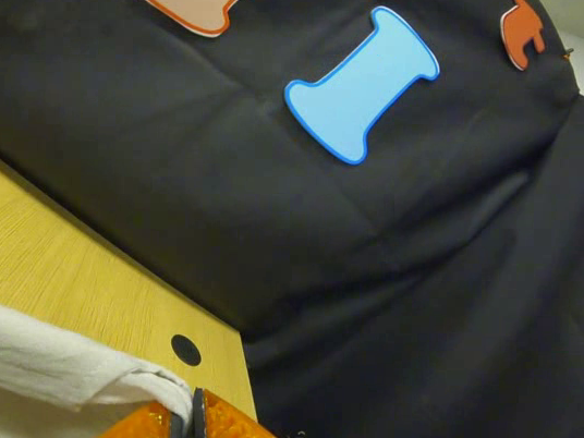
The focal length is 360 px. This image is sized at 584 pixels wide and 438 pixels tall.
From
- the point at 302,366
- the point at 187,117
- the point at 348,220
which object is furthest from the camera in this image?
the point at 302,366

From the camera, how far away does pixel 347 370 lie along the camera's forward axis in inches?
28.74

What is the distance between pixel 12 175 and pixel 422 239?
28.39 inches

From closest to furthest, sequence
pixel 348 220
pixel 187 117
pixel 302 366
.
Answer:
pixel 187 117
pixel 348 220
pixel 302 366

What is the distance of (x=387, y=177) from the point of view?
0.537 m

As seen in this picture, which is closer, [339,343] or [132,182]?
[132,182]

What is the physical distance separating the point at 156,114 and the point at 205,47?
0.373 ft

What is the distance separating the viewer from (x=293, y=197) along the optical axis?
490mm

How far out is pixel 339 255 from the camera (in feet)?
1.900

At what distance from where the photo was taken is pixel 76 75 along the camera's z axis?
0.332 m

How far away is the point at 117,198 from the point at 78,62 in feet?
0.714

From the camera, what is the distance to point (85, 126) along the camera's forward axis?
1.202ft

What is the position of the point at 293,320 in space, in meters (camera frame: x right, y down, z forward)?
(0.010, 0.223, 0.659)

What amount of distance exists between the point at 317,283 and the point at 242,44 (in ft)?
1.454

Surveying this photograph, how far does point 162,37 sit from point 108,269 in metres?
0.355

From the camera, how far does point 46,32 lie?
29.1 cm

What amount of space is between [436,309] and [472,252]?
17.0 centimetres

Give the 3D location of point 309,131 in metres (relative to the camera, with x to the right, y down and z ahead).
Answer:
(0.029, -0.131, 0.455)

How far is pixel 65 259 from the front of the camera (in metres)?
0.358

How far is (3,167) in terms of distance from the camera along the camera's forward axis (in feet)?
1.199

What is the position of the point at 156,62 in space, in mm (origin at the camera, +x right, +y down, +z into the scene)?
(-145, -216, 355)

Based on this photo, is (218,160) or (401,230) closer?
(218,160)

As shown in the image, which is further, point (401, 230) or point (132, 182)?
point (401, 230)
